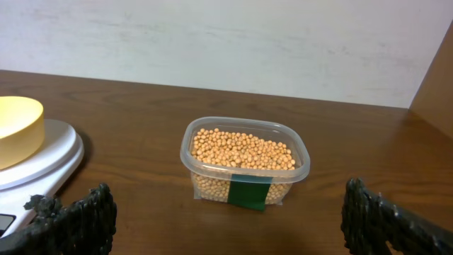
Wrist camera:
1. How big is the gap between the gripper tips and the container at (214, 178)?
170 millimetres.
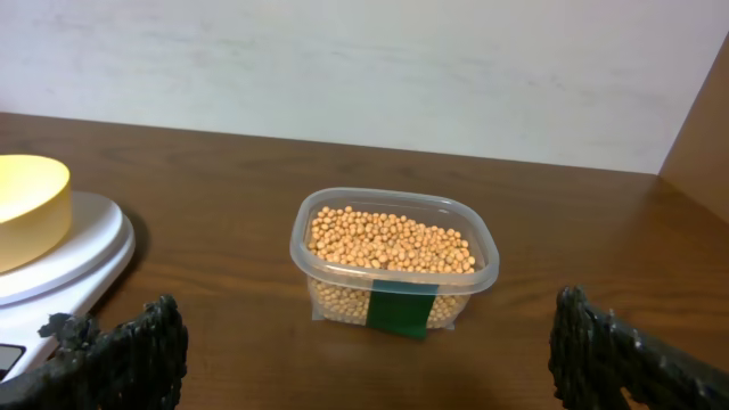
2. How big is the gap between the gripper tips and the scale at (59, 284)?
280 millimetres.
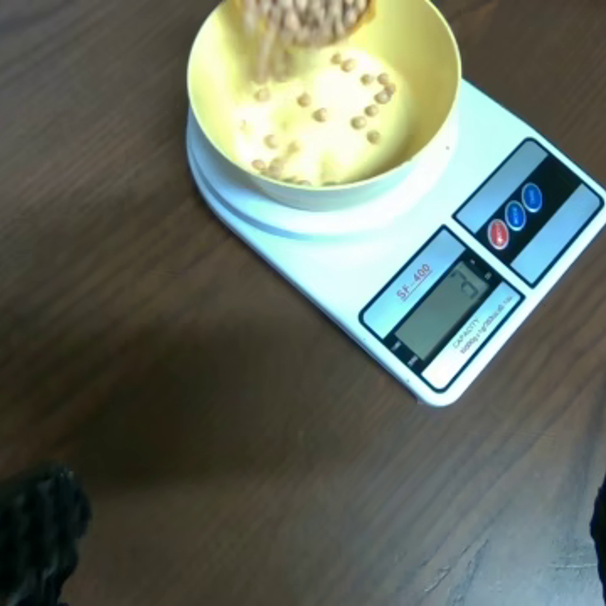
3. How big is the gap between the gripper tips and the bowl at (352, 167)?
197 millimetres.
